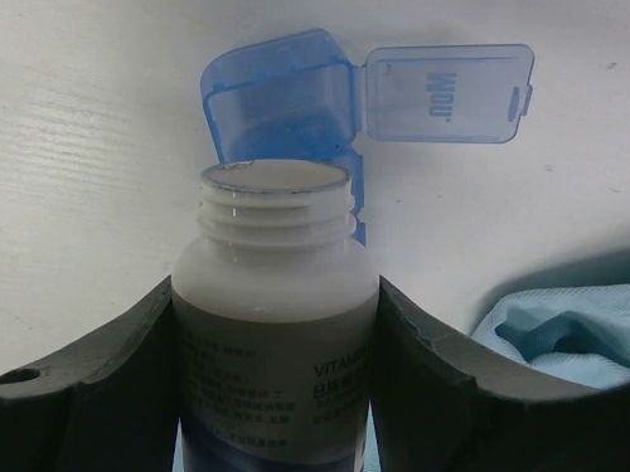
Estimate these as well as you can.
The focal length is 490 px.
Q: What depth would a depth sensor at the camera report for the uncapped white bottle at (274, 238)?
1. 6.5cm
2. 14.7cm
3. 9.8cm
4. 4.3cm
A: 3
Q: What depth would a depth sensor at the camera report for the blue organiser strip at (281, 98)?
1. 12.2cm
2. 6.1cm
3. 24.1cm
4. 3.1cm
A: 1
Q: What depth would a depth sensor at the camera report for the point at (389, 137)?
1. 8.1cm
2. 13.5cm
A: 2
